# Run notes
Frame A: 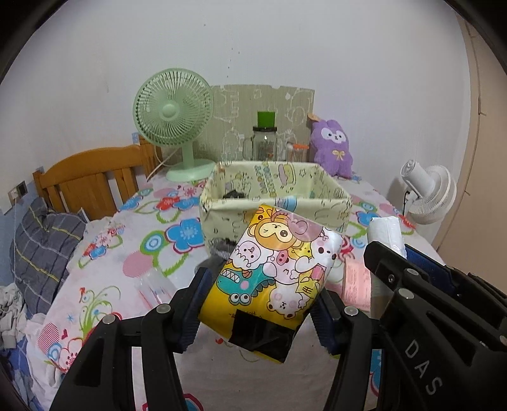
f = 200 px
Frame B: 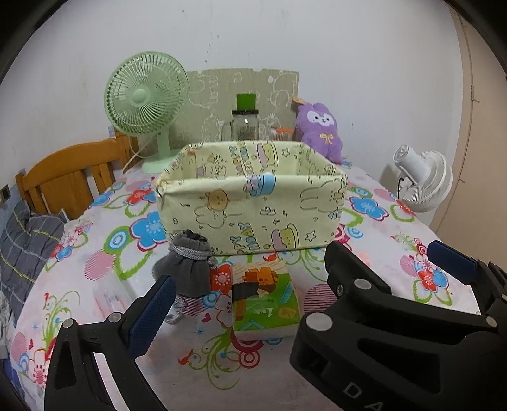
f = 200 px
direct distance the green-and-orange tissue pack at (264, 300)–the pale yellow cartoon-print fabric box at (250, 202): 9.0 cm
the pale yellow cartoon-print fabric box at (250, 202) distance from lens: 18.3 cm
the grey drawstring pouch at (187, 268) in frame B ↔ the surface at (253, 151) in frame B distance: 21.4 cm
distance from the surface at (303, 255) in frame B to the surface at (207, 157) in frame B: 20.6 cm
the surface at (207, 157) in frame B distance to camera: 29.4 cm
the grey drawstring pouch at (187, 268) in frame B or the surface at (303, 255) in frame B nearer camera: the grey drawstring pouch at (187, 268) in frame B
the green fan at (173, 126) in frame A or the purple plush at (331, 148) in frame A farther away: the purple plush
